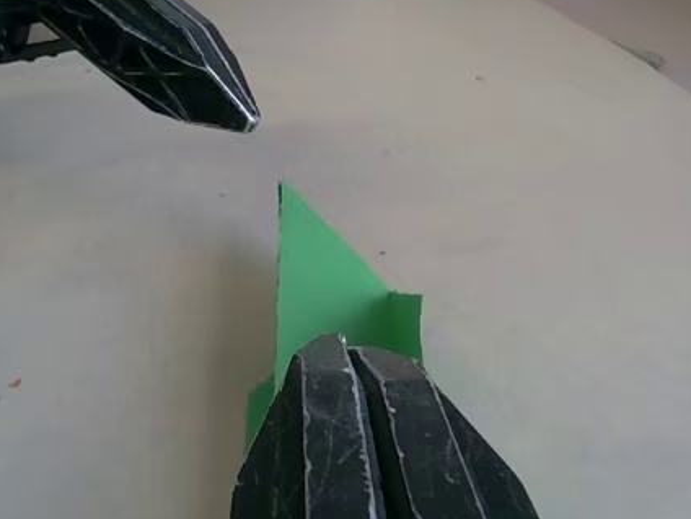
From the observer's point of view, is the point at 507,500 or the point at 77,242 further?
the point at 77,242

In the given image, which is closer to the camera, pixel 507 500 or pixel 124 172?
pixel 507 500

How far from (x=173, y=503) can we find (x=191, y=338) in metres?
0.054

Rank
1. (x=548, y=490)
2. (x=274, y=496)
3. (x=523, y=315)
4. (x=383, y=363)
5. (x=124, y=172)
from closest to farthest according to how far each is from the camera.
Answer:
(x=274, y=496) < (x=383, y=363) < (x=548, y=490) < (x=523, y=315) < (x=124, y=172)

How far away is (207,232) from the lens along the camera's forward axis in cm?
22.6

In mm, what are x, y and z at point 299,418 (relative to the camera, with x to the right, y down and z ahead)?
(-5, 18, 70)

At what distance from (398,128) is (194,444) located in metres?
0.160

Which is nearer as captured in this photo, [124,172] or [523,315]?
[523,315]

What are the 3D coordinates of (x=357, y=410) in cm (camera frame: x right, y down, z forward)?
(0.1, 1.7, 7.2)

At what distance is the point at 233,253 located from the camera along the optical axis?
0.219 meters

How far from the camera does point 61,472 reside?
154mm

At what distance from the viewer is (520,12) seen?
14.44 inches

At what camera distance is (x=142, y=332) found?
0.626 ft

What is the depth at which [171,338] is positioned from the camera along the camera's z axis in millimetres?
190

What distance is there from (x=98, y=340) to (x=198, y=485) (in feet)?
0.193

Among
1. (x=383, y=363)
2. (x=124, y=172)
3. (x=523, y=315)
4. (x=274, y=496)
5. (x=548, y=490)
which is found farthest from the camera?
(x=124, y=172)

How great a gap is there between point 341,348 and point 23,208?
188mm

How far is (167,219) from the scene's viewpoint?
0.752ft

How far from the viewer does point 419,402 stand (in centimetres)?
7.4

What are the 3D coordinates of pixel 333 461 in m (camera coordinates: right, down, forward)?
(-0.001, 0.020, 0.064)

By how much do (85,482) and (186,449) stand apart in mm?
26

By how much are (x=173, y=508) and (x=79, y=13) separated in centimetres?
13.2

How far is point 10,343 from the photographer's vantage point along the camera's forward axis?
18.3cm
